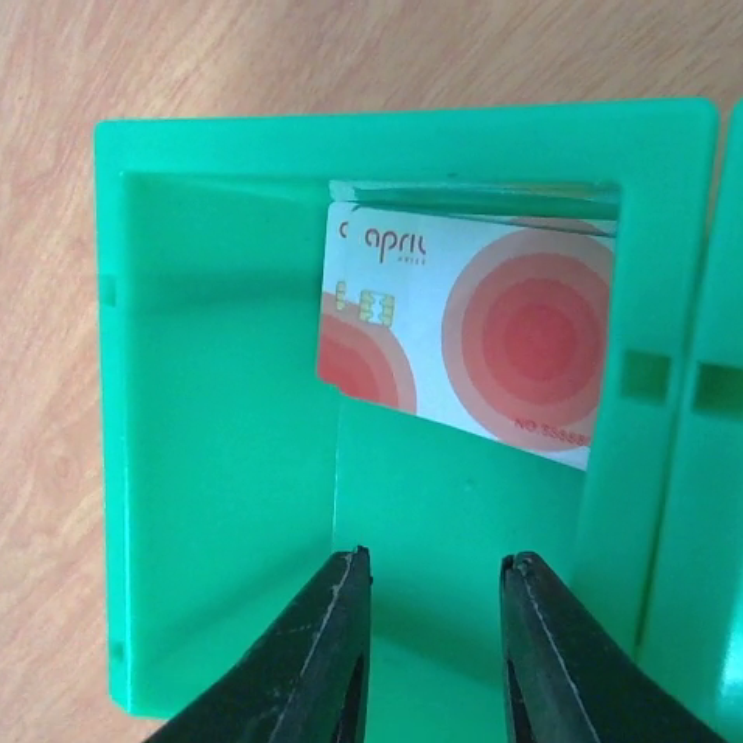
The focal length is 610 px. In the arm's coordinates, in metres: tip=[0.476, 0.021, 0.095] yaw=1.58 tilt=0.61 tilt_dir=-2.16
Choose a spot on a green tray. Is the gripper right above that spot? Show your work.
Green tray: pixel (404, 129)
Going straight down, the gripper lands at: (571, 472)
Offset right in the image: about -0.008 m
Offset up in the image: about 0.071 m
Image right, in the arm's axes = (cos(yaw), sin(yaw)) = (cos(1.58), sin(1.58)) = (-0.009, 1.000)
Image up, in the arm's axes = (-sin(yaw), cos(yaw)) = (-1.000, -0.009)
Move = offset right * image right + offset up * image up = -0.008 * (-0.009, 1.000) + 0.071 * (-1.000, -0.009) = (-0.071, -0.009) m
Goal = tip + move = (0.476, 0.021) + (-0.071, -0.009) = (0.405, 0.012) m
Length of the move = sqrt((-0.071)^2 + (-0.009)^2) = 0.072 m
Lined up (within 0.02 m)? 0.072 >= 0.02, so no
